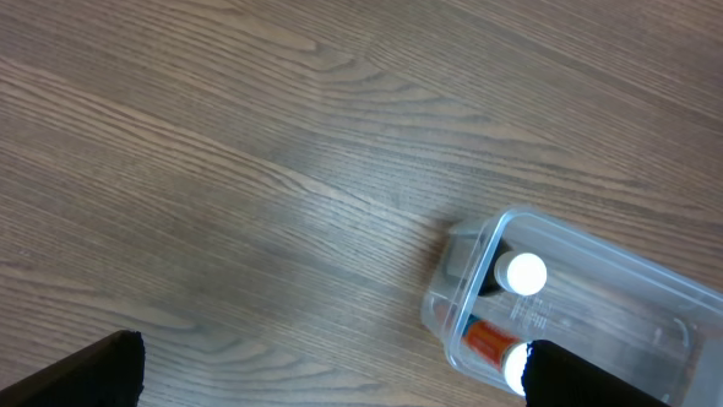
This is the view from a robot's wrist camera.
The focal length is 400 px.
Robot, is the white cap seen at (520, 266) under 30 centimetres from your finger tips? Answer in JSON.

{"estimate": true}

